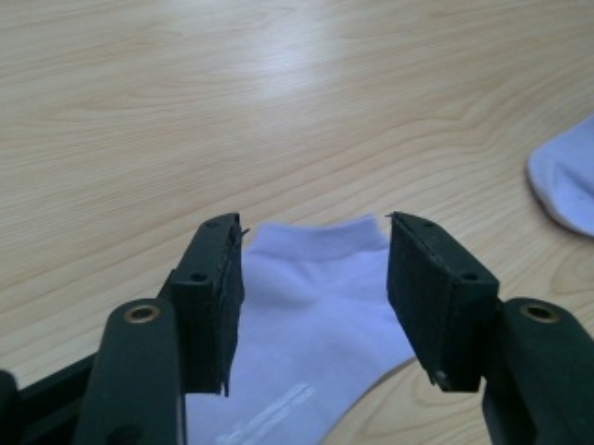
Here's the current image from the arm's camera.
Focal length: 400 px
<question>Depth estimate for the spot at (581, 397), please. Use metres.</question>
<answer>0.053 m.</answer>
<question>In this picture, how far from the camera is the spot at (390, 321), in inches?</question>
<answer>7.4 in.</answer>
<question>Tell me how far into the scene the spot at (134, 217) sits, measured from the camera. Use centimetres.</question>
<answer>20.5 cm.</answer>
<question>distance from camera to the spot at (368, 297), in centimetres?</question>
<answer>19.4 cm.</answer>
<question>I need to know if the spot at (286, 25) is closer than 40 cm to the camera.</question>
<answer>Yes.</answer>
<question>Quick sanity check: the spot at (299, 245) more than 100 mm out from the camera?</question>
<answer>Yes.</answer>
